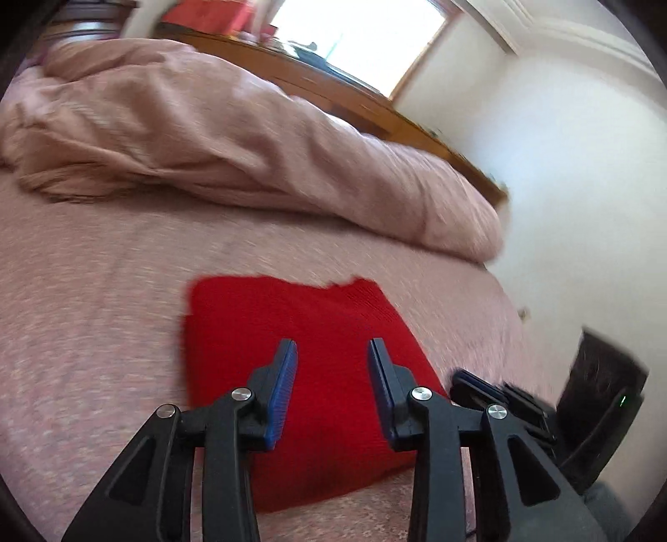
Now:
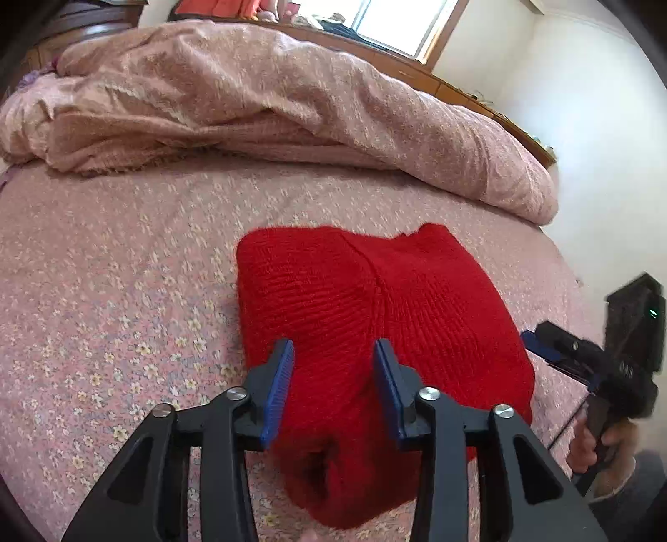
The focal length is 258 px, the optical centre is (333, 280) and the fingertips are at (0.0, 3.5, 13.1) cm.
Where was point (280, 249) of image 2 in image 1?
[224, 296]
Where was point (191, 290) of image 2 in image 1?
[142, 330]
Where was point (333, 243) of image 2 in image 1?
[269, 291]
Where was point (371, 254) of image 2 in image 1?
[303, 303]
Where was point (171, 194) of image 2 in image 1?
[125, 231]
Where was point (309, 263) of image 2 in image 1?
[249, 310]
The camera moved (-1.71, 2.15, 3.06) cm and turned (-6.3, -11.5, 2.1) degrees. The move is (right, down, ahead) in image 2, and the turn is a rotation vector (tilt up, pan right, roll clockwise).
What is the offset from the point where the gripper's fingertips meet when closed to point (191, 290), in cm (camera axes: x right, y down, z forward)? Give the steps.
Match in image 1: (142, 330)
Lens distortion: too large to triangulate
Depth: about 18.4 cm
Right of the camera: about -11.4 cm
Down from the camera: about 0.8 cm
Offset = (right, down, depth) - fingertips = (-11.4, 0.8, 18.4) - (0.0, 3.5, 13.1) = (-11.4, -2.7, 5.3) cm
Would the fingertips close on that exact spot? no
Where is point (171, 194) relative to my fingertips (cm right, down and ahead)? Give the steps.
Match in image 1: (125, 231)
Lens distortion: too large to triangulate
Depth: about 24.5 cm
Right of the camera: about -18.9 cm
Down from the camera: about -10.0 cm
Offset = (right, down, depth) - fingertips = (-18.9, -10.0, 24.5) - (0.0, 3.5, 13.1) = (-18.9, -13.5, 11.4) cm
Would the fingertips close on that exact spot? no
